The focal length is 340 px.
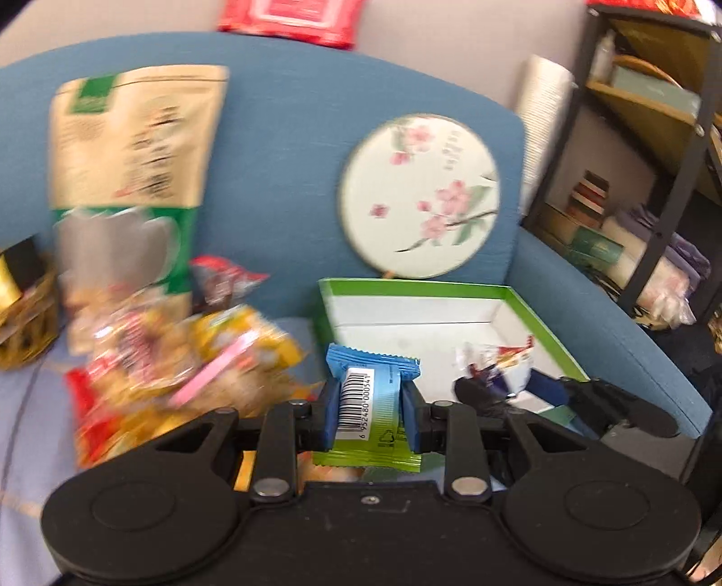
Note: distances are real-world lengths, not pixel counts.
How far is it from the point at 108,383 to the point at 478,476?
0.267 m

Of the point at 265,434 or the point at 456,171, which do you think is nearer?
the point at 265,434

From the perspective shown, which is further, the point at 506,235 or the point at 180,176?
the point at 506,235

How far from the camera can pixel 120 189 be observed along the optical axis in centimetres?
22.9

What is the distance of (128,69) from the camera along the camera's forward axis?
0.218 metres

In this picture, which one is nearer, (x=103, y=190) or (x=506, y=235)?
(x=103, y=190)

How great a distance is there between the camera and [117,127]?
214 millimetres

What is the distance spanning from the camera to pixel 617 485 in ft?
0.161

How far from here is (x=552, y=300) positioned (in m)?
0.418

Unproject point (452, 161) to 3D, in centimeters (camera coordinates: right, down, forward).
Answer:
(9.5, -17.2, 36.0)

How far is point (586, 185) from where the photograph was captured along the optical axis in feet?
1.688

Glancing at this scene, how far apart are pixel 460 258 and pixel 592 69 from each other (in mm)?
485

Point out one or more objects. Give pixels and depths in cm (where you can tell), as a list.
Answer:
- round floral fan [420,199]: 37.6 cm
- green-rimmed white box [406,311]: 43.6 cm
- tall kraft-and-green bag [136,180]: 23.5 cm
- woven basket [23,325]
- blue-and-green snack packet [368,401]: 13.2 cm

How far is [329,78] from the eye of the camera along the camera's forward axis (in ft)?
1.037

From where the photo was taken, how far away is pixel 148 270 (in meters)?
0.272

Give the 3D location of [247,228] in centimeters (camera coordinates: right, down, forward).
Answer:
(-13.3, -8.7, 34.2)

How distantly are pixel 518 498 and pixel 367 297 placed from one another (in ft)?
1.171

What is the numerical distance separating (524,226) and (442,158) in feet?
1.005
